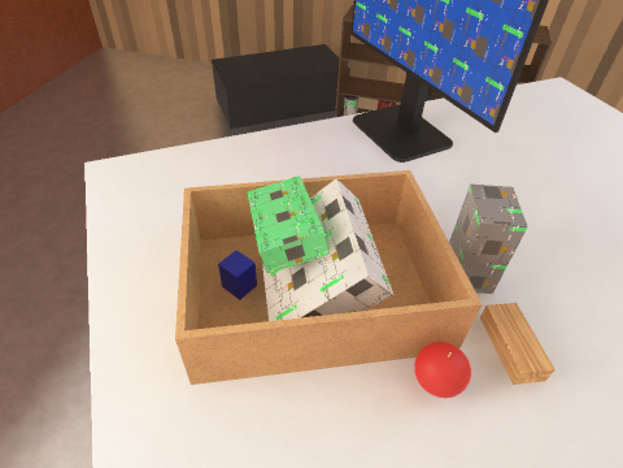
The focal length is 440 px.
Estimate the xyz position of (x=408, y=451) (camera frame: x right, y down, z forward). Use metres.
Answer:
(0.124, 0.280, 0.568)

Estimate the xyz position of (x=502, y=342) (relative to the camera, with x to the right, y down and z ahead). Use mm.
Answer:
(281, 160, 659)

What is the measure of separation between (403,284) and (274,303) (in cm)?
24.1

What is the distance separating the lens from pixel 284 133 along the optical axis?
43.34 inches

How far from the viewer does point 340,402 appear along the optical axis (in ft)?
2.006

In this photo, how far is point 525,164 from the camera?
1.034 m

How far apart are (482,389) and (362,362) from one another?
0.171 metres

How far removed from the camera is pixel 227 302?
2.369 feet

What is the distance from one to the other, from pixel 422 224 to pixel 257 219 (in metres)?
0.276

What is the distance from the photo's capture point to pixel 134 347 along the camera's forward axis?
658 mm

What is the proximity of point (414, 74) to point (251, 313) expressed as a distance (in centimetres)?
65.2

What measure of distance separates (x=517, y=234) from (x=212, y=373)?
48.4 cm

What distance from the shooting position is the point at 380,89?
2123 millimetres

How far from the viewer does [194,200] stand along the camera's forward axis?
0.755 meters

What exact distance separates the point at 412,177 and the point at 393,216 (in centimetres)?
10.2

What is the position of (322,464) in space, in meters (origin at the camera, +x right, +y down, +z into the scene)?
(0.013, 0.291, 0.552)

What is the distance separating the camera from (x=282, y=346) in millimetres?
586

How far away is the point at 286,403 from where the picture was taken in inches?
23.88
